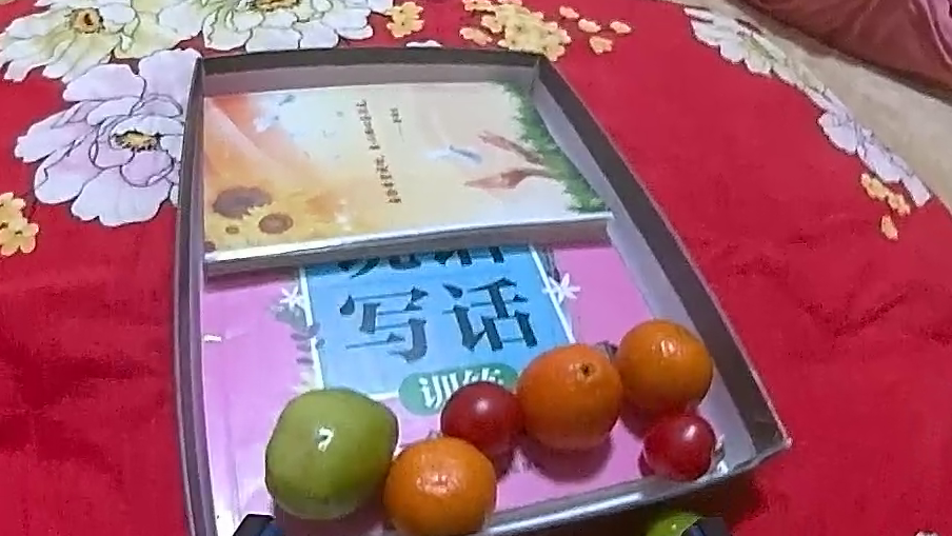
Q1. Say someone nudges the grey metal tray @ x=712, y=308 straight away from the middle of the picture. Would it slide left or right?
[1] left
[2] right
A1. [2] right

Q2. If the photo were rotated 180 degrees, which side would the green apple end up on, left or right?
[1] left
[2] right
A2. [2] right

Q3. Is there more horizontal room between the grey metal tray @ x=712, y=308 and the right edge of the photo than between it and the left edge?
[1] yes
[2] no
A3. [2] no

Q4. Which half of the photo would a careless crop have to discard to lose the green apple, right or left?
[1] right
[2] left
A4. [2] left

